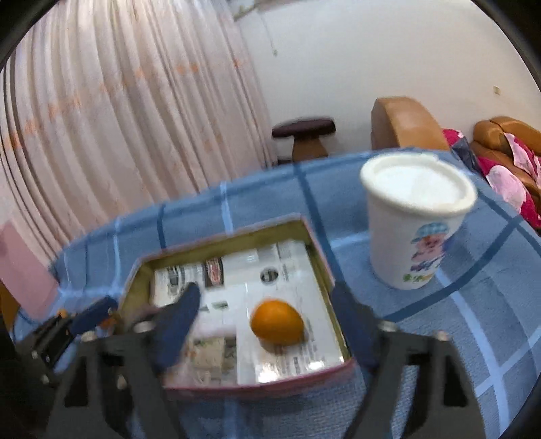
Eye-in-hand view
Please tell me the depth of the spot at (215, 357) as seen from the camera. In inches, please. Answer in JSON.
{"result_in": 5.9}
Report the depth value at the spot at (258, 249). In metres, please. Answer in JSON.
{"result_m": 0.228}
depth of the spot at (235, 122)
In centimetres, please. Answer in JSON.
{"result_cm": 178.9}
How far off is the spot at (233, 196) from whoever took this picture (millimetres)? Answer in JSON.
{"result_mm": 263}
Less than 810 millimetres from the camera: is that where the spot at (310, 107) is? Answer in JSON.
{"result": false}
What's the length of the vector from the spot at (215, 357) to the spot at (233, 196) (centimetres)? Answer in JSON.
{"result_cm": 19.0}
